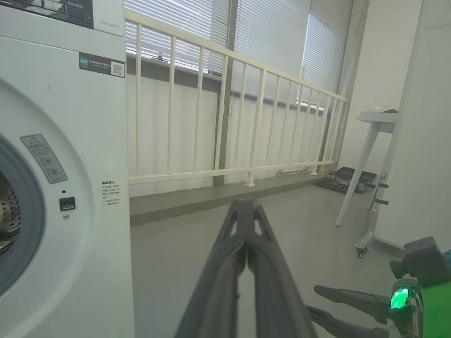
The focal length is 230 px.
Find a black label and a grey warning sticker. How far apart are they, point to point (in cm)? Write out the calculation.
Black label: pixel (101, 64), depth ≈ 35.1 cm
Grey warning sticker: pixel (43, 159), depth ≈ 33.4 cm
Difference in the image plane ≈ 16.4 cm
Depth difference = 35.1 - 33.4 = 1.7 cm
Straight-line distance = √(difference in the image plane² + depth difference²) = √(16.4² + 1.7²) = 16.5 cm
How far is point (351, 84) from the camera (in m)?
2.566
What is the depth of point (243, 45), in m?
1.589
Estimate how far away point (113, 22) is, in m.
0.355
